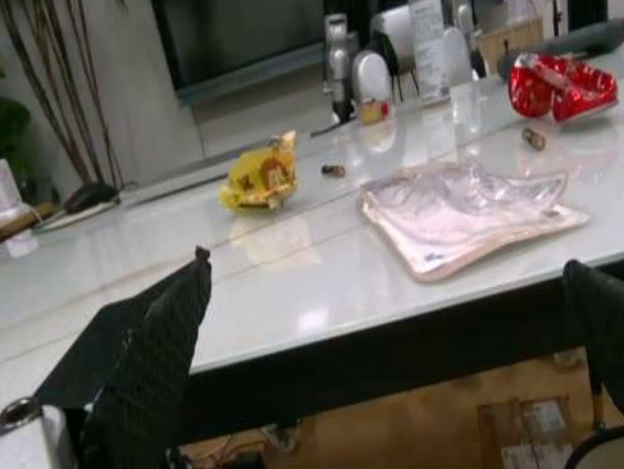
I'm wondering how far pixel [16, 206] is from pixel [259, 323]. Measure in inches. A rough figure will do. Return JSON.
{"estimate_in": 69}
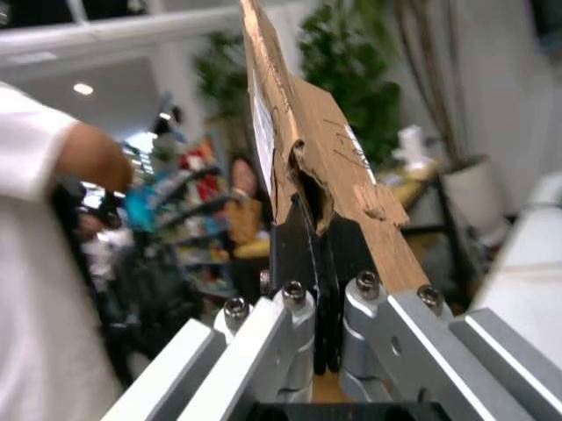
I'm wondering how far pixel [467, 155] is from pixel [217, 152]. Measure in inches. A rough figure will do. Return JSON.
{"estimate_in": 85}
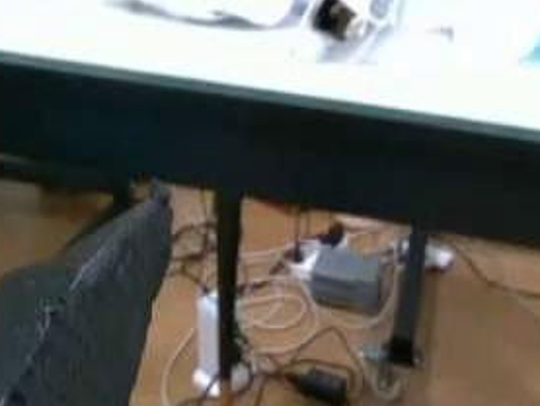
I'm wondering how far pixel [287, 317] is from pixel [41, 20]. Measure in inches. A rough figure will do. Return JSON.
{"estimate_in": 53}
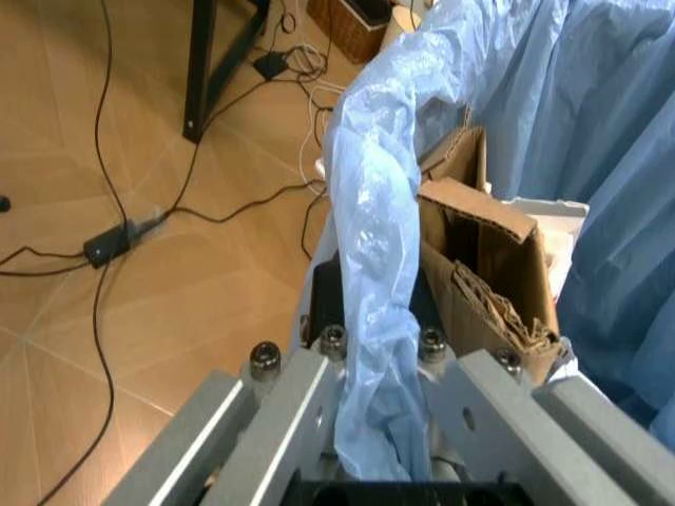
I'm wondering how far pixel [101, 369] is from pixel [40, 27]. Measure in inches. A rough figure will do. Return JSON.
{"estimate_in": 38}
